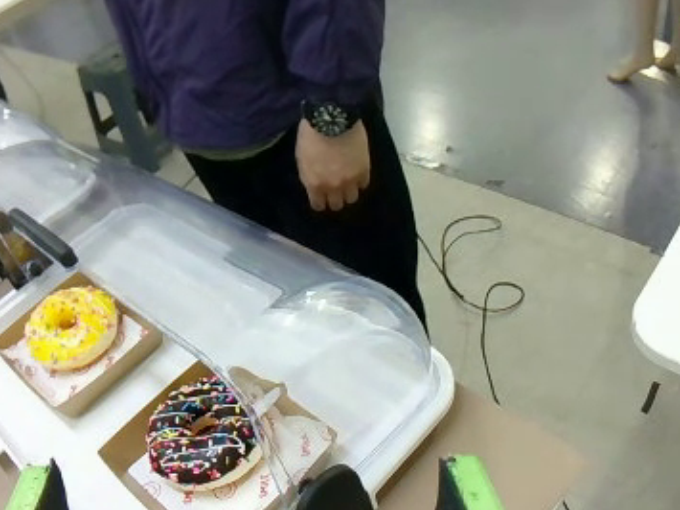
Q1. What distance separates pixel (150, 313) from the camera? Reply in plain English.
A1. Measured from the camera, pixel (150, 313) is 66.1 centimetres away.

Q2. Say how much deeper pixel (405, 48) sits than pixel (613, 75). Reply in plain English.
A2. From the camera, pixel (405, 48) is more distant than pixel (613, 75) by 43.1 centimetres.

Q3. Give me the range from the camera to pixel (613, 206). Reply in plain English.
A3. The photo places pixel (613, 206) at a depth of 196.9 centimetres.

